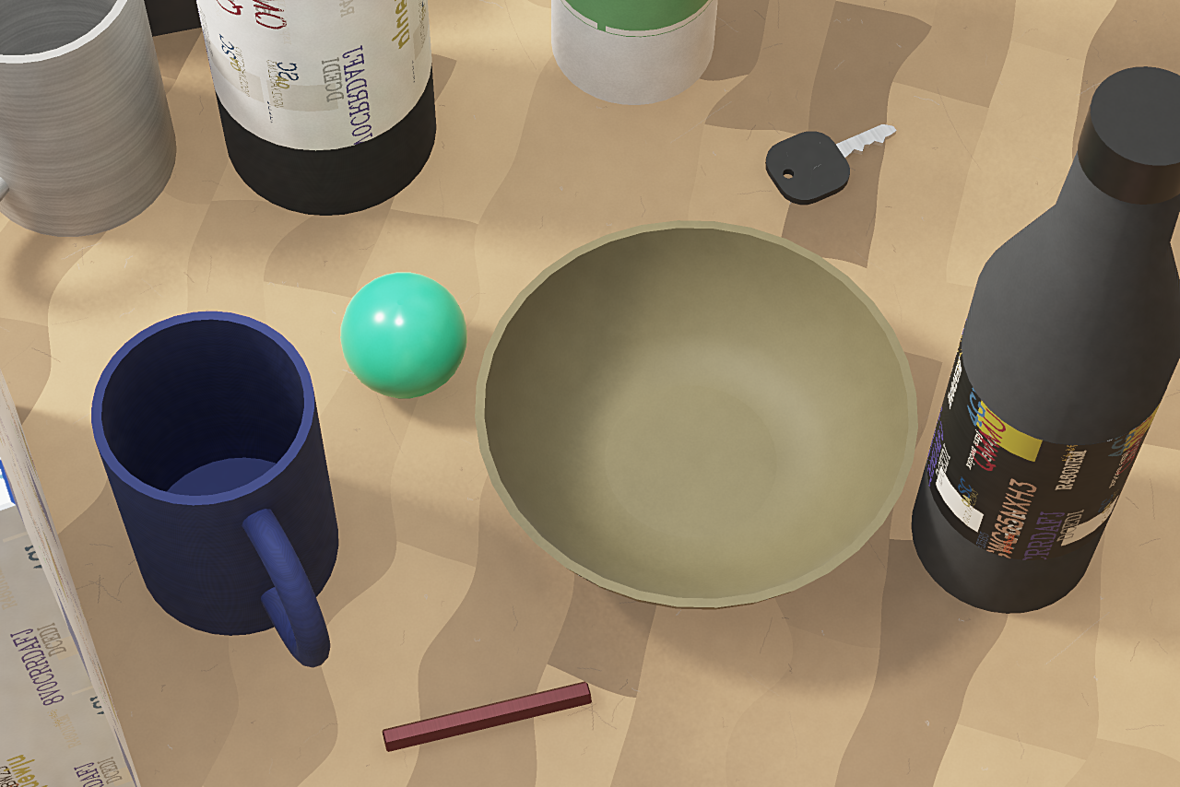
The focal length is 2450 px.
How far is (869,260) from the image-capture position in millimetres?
856

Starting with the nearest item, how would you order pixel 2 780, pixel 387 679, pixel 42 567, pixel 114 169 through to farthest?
pixel 42 567 → pixel 2 780 → pixel 387 679 → pixel 114 169

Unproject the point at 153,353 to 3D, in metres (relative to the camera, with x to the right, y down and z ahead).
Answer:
(-0.132, -0.012, 0.739)

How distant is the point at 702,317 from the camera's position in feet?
2.717

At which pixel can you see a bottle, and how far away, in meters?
(1060, 364), 0.663 meters

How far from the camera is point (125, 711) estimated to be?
77.0 centimetres

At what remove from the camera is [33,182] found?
829 millimetres

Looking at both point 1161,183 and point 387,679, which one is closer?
point 1161,183

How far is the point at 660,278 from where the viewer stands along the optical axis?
82.3 centimetres

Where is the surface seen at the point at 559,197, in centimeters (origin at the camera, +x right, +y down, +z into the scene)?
(-1.1, -6.9, 86.8)

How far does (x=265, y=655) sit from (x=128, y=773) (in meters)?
0.092

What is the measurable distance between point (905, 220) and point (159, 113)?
10.34 inches

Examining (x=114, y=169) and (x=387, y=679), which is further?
(x=114, y=169)

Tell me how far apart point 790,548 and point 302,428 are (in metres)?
0.170

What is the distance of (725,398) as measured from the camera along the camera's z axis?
82.4 cm

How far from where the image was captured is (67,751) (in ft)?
2.190

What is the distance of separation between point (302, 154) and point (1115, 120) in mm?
322

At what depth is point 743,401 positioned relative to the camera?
2.700 feet

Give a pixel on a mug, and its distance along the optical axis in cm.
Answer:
[212, 439], 79.6 cm
